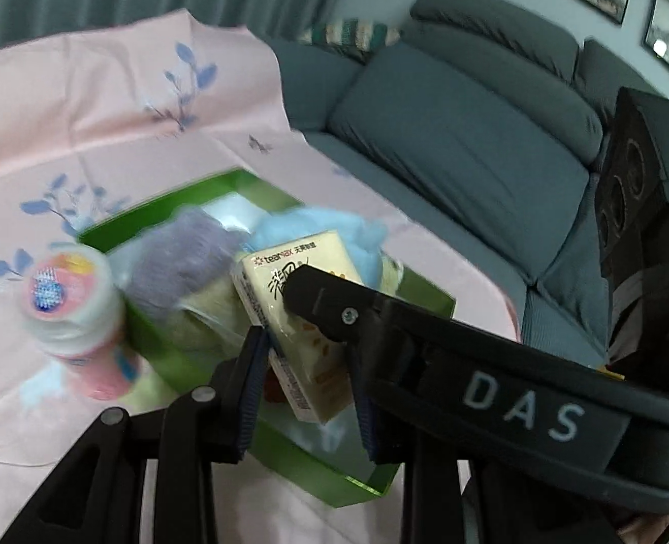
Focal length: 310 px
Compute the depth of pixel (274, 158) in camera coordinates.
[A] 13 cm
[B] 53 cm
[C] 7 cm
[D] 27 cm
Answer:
B
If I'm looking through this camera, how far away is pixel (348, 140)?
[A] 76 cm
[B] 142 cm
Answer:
A
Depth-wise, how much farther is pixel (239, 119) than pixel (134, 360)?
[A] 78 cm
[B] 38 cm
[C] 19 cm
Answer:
B
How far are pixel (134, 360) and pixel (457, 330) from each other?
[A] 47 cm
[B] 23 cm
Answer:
B
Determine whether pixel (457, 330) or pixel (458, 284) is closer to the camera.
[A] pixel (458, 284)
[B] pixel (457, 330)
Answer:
B
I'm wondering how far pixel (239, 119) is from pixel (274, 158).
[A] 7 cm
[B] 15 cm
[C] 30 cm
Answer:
B
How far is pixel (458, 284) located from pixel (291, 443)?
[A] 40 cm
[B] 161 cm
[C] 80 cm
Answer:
A
